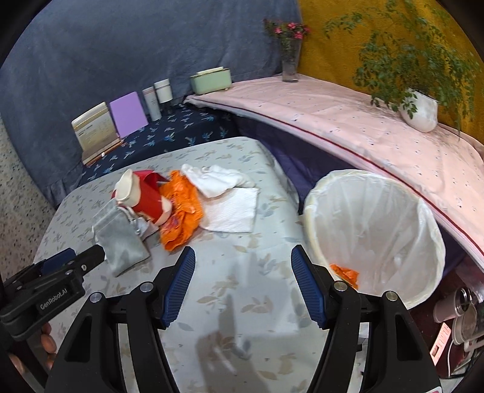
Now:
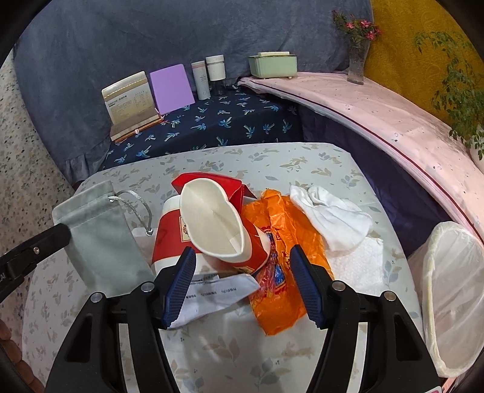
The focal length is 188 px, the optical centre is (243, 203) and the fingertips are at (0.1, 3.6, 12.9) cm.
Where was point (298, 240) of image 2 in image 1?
[189, 196]
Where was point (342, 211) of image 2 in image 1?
[219, 173]
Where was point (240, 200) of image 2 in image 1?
[155, 183]
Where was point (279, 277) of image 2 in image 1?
[178, 220]
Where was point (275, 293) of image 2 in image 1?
[175, 229]
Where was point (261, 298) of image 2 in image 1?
[167, 233]
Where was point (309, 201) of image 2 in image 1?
[194, 171]
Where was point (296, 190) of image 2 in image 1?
[185, 165]
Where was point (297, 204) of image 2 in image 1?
[184, 173]
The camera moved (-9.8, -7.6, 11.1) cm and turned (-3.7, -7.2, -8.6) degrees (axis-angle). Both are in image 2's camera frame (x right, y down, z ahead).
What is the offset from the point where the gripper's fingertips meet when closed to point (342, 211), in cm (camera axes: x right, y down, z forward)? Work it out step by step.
Match in image 1: (219, 173)
Lens distortion: too large to triangulate
Depth ≈ 17.8 cm
Right of the camera ≈ 10.5 cm
Down from the camera ≈ 0.9 cm
From the fingertips = (right, down, depth) − fingertips = (10.5, 0.9, 17.8) − (0.1, 3.6, 12.9) = (10.4, -2.7, 4.9) cm
Between the fingers? no
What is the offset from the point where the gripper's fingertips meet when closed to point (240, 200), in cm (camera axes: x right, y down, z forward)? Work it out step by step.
Match in image 1: (155, 183)
Lens distortion: too large to triangulate
Depth ≈ 19.1 cm
Right of the camera = (x − centre x) × depth ÷ focal length = (240 − 243) × 19.1 ÷ 188 = -0.3 cm
Down from the camera = (y − centre y) × depth ÷ focal length = (200 − 203) × 19.1 ÷ 188 = -0.3 cm
From the fingertips = (right, down, depth) − fingertips = (-0.3, -0.3, 19.1) − (0.1, 3.6, 12.9) = (-0.4, -3.9, 6.2) cm
Between the fingers? no
